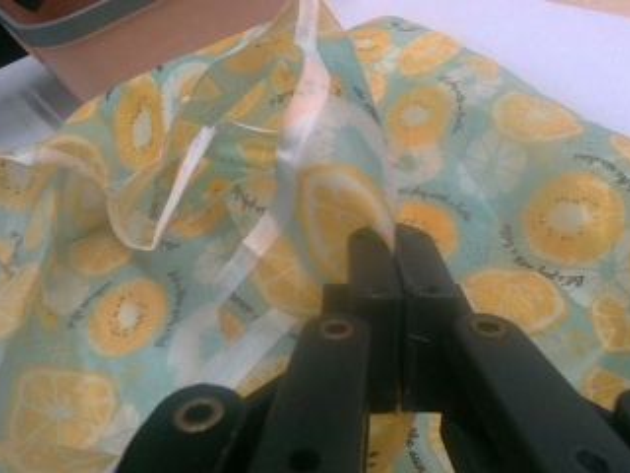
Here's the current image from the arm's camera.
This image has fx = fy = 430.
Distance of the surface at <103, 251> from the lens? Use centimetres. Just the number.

26

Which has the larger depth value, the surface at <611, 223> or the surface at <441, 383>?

surface at <611, 223>

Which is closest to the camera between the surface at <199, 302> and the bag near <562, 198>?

bag near <562, 198>

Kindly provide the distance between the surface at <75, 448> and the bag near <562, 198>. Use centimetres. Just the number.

25

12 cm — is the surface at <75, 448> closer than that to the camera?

No

